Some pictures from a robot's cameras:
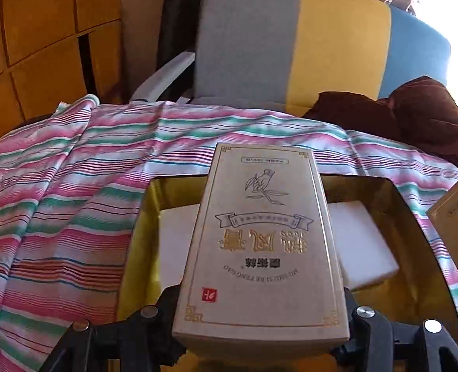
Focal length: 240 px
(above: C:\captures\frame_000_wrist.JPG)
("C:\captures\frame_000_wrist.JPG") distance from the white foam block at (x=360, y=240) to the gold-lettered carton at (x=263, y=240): 171mm.
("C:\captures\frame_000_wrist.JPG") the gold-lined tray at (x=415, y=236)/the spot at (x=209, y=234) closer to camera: The spot at (x=209, y=234).
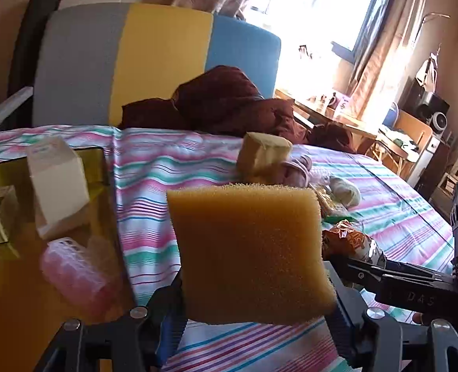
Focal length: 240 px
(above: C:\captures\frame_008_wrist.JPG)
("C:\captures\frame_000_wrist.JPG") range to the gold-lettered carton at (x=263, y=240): 80mm.
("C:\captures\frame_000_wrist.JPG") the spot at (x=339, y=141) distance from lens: 383mm.
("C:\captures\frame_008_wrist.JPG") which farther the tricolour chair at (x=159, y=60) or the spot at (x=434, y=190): The spot at (x=434, y=190).
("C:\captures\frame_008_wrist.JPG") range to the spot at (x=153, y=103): 588mm.
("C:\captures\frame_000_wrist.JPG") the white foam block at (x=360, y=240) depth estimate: 204mm.
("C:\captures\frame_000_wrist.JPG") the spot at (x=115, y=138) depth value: 381mm.
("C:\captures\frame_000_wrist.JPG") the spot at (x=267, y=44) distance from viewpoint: 792mm.
